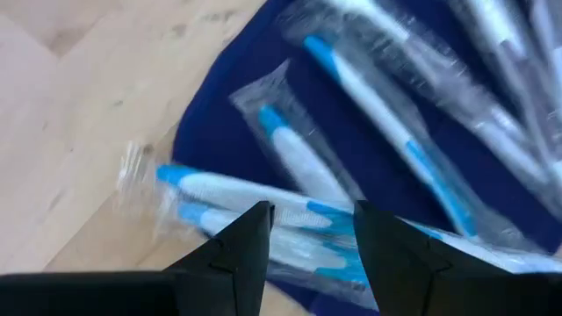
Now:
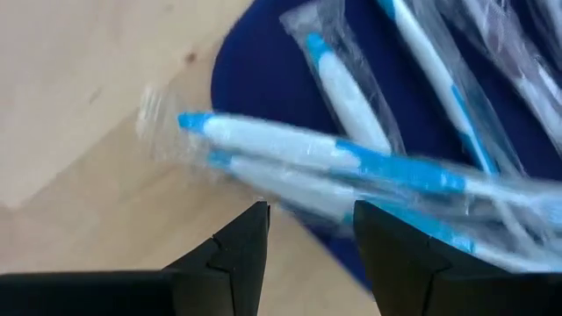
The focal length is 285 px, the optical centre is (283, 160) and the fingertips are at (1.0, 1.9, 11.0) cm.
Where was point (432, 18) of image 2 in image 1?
[379, 76]
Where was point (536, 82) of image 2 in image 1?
[492, 121]
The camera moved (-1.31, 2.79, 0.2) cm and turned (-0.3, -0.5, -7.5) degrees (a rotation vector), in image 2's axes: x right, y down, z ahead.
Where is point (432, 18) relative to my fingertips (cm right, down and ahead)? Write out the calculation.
Same point in image 1: (379, 76)
Lens distortion: small
With the camera's turn undone = (379, 76) rotated by (0.3, 0.5, 7.5) degrees = (392, 88)
Disparity in y = 88 - 18 = 70 px
Pixels from centre = 88 - 160 = -72 px
Depth = (focal length · move down - pixels from centre · move ahead) / disparity = (285 · 2.79 - (-72) · 0.2) / 70 = (795.15 - (-14.4)) / 70 = 809.55 / 70 = 11.6 cm
Right of the camera = (x - centre x) · depth / focal length = (432 - 283) · 11.6 / 285 = 6.1 cm
Down from the camera = (y - centre y) · depth / focal length = (18 - 160) · 11.6 / 285 = -5.8 cm
Offset = (right, down, depth) - fingertips = (6.1, -5.8, 11.6) - (1.0, 1.9, 11.0) = (5.1, -7.7, 0.6) cm
Between the fingers? no
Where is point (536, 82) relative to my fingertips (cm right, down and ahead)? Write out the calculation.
Same point in image 1: (492, 121)
Lens distortion: small
With the camera's turn undone = (492, 121) rotated by (0.3, 0.5, 7.5) degrees = (499, 147)
Disparity in y = 147 - 82 = 65 px
Pixels from centre = 147 - 160 = -13 px
Depth = (focal length · move down - pixels from centre · move ahead) / disparity = (285 · 2.79 - (-13) · 0.2) / 65 = (795.15 - (-2.6)) / 65 = 797.75 / 65 = 12.3 cm
Right of the camera ≈ 11.1 cm
Down from the camera ≈ -3.4 cm
Offset = (right, down, depth) - fingertips = (11.1, -3.4, 12.3) - (1.0, 1.9, 11.0) = (10.1, -5.3, 1.3) cm
Between the fingers? no
